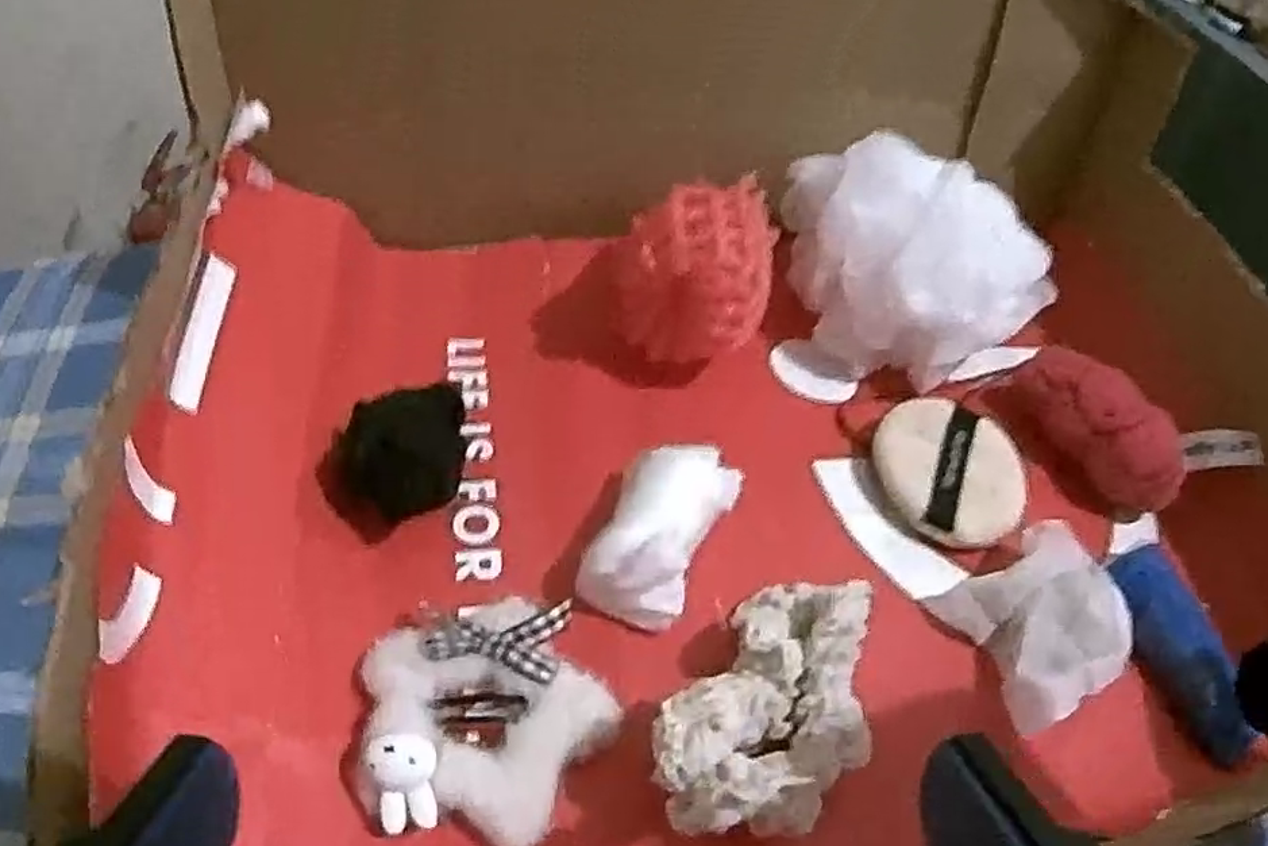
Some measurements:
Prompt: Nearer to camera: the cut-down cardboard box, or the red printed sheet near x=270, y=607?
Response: The red printed sheet.

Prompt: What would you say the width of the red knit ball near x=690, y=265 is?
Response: 4.8 centimeters.

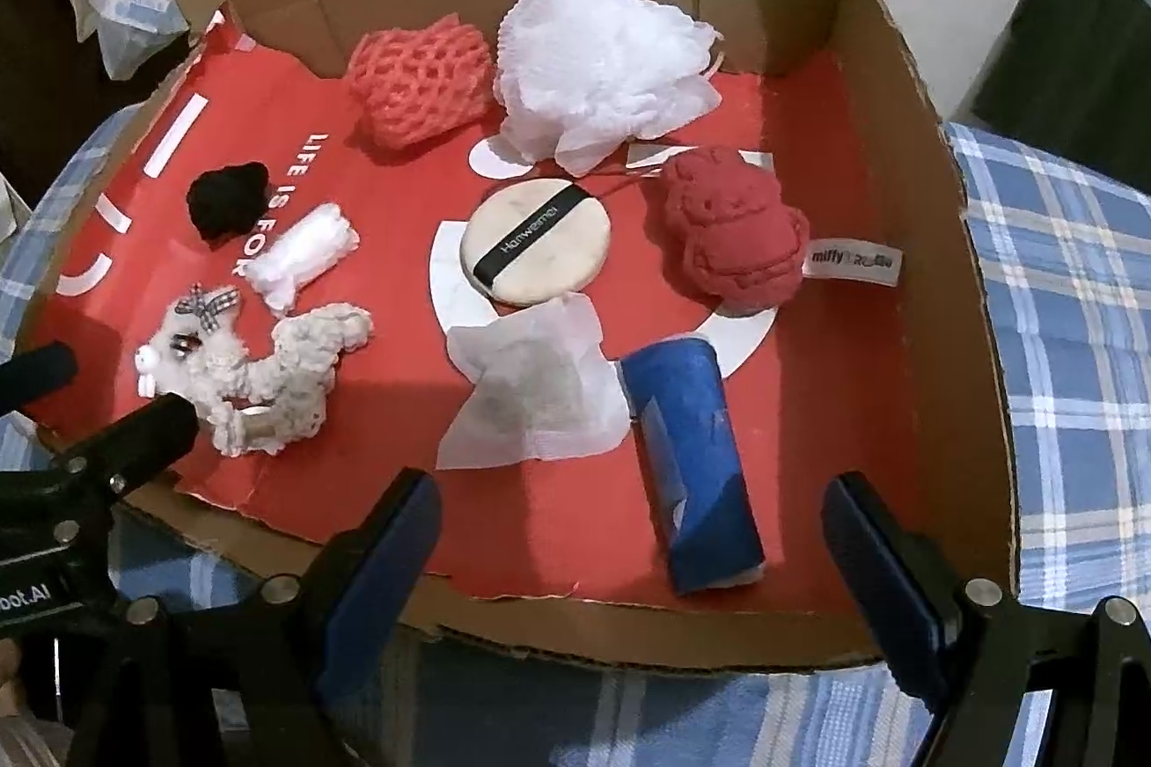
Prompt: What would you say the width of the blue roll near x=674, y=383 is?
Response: 2.5 centimeters.

